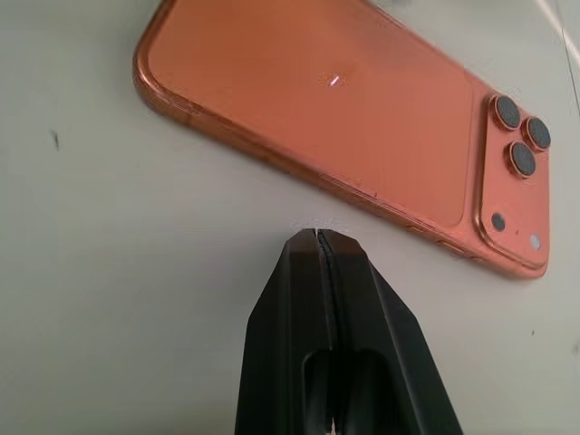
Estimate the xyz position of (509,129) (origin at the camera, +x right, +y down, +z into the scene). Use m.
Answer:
(0.096, -0.038, 0.152)

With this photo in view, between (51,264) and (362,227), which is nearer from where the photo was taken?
(51,264)

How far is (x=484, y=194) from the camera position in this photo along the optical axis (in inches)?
5.35

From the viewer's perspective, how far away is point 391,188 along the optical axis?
0.115 m

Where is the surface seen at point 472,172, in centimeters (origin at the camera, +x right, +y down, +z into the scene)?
(7.3, -1.7, 13.8)

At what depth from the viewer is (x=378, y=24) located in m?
0.135

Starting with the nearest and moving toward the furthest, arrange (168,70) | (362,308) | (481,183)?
(362,308)
(168,70)
(481,183)

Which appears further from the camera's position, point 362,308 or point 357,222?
point 357,222

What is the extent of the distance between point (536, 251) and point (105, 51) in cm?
16.8

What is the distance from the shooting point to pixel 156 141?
3.72 inches

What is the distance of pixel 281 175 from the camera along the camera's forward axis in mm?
107

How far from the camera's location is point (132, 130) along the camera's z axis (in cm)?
9.3

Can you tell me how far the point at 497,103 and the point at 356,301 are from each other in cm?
13.6

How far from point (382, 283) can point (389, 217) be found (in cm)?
4.9

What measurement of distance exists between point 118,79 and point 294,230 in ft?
0.207

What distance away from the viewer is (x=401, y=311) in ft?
0.219

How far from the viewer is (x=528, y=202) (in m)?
0.148

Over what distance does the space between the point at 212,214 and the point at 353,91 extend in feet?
0.208

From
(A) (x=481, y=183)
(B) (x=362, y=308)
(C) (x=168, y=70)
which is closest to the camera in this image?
(B) (x=362, y=308)

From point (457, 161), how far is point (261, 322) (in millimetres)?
108

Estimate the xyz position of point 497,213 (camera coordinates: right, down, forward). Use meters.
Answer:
(0.082, -0.001, 0.137)

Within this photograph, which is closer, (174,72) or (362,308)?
(362,308)

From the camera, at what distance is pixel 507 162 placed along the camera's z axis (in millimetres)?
147
